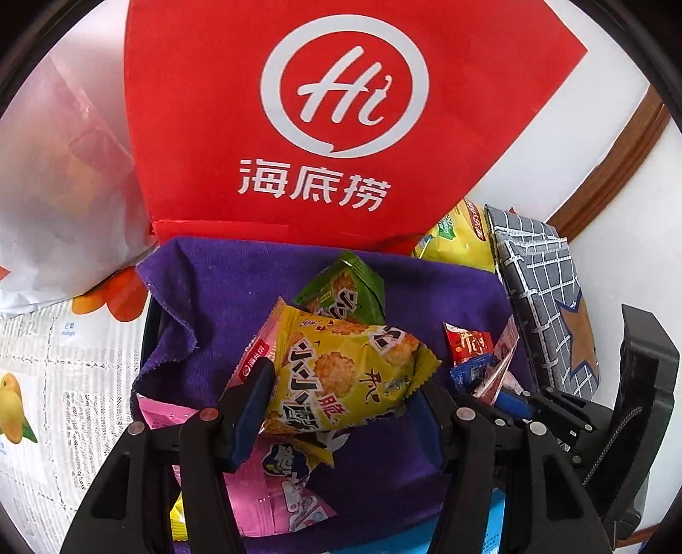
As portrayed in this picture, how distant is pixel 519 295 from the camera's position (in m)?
0.249

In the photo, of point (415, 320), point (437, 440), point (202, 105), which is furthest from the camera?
point (415, 320)

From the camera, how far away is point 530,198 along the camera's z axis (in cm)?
36.7

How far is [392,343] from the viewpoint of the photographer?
0.322 feet

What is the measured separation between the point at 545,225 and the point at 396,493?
458 mm

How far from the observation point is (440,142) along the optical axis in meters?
0.127

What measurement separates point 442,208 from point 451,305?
0.354ft

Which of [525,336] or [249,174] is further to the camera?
[525,336]

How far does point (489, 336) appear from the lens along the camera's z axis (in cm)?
24.2

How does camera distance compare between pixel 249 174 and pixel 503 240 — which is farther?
pixel 503 240

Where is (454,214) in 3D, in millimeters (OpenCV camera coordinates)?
(133, -92, 265)

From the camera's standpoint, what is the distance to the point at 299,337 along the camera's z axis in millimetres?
115

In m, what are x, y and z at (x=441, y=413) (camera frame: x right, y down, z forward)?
(0.034, 0.038, 0.075)

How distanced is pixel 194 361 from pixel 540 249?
46.3 cm

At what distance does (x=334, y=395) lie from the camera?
95 millimetres

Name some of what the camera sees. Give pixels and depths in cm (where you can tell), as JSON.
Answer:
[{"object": "white plastic bag", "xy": [56, 192]}, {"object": "purple-lined bin", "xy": [222, 298], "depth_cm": 18.3}, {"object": "red paper bag", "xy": [320, 128], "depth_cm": 11.6}, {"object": "yellow cracker packet", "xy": [333, 362], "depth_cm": 10.1}, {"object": "green packet", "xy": [345, 290], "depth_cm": 16.4}, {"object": "fruit-print cover", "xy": [64, 362]}]

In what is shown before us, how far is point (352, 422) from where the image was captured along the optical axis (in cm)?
9.7

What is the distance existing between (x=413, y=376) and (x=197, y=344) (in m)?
0.143
